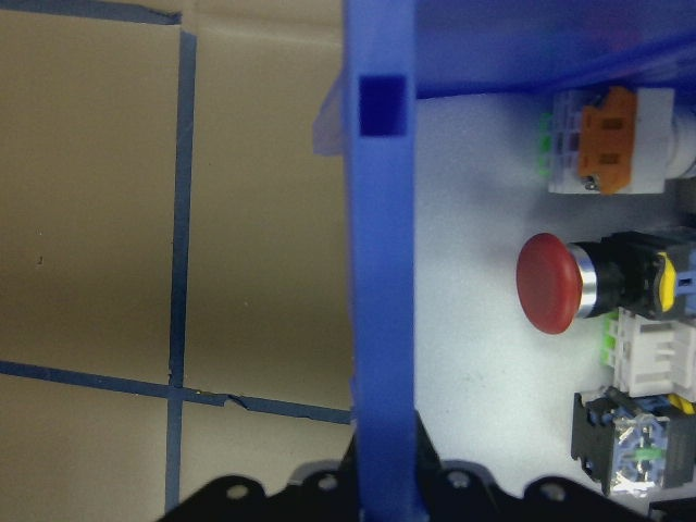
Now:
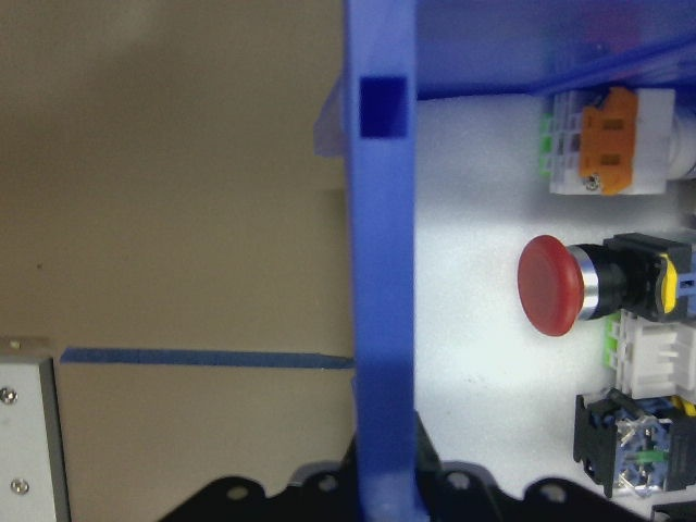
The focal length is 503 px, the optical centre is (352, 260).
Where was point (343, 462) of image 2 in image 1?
on the gripper
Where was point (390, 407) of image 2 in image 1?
moved
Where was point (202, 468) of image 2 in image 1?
[44, 19]
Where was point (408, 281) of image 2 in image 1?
moved
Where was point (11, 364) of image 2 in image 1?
out of view
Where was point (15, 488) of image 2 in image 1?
out of view
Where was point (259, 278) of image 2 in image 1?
out of view
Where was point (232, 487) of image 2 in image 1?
on the gripper
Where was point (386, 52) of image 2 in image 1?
moved
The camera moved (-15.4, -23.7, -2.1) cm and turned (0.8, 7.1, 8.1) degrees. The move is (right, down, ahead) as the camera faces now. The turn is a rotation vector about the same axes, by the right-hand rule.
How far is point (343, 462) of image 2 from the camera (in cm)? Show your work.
In image 1: it moves with the camera, so can't triangulate
Estimated depth ≈ 12.5 cm
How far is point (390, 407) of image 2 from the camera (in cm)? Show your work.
In image 1: it moved, so can't triangulate
Estimated depth ≈ 10.2 cm
